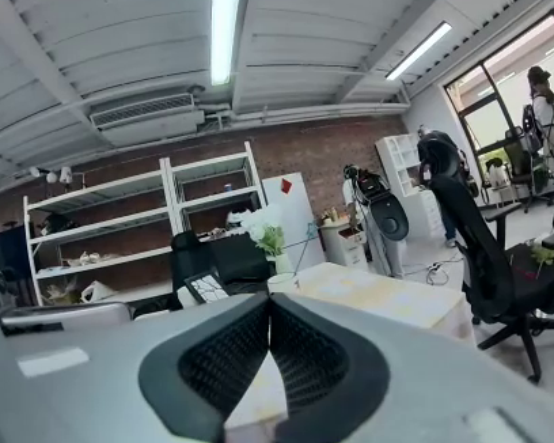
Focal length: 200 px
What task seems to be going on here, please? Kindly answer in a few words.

Possibly tabletop handling; exact task unclear.

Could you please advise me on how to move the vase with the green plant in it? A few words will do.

Hold it upright and move gently.

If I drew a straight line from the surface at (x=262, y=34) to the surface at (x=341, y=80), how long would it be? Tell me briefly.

The 3D distance between the surface at (x=262, y=34) and the surface at (x=341, y=80) comes to 169 centimetres.

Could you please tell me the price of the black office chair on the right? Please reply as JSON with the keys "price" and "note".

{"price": null, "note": "The photo can't show what the chair cost."}

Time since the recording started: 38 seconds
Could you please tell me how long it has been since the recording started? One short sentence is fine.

It has been 38 seconds since the recording started.

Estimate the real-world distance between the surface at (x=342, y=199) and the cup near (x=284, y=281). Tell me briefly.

The 3D distance between the surface at (x=342, y=199) and the cup near (x=284, y=281) comes to 291 centimetres.

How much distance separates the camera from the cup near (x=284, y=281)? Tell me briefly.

The z-distance from the camera to the cup near (x=284, y=281) is 48 centimetres.

